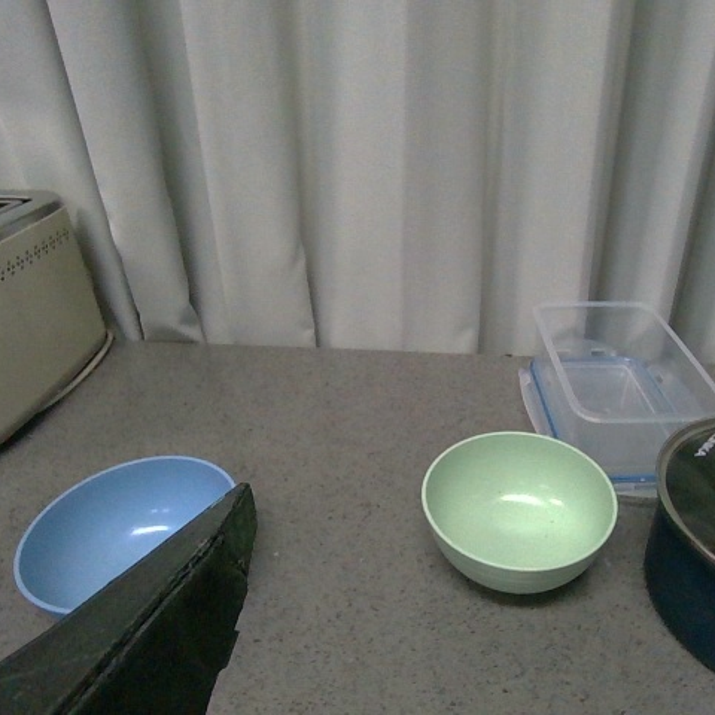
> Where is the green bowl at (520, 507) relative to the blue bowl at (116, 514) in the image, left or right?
Right.
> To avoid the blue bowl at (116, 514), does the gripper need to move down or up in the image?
Up.
